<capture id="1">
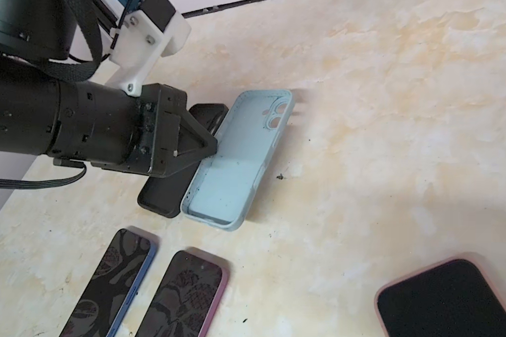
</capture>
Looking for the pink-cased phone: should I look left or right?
right
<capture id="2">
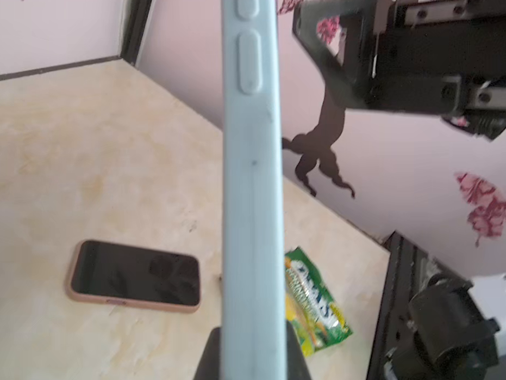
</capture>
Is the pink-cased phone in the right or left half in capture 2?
left
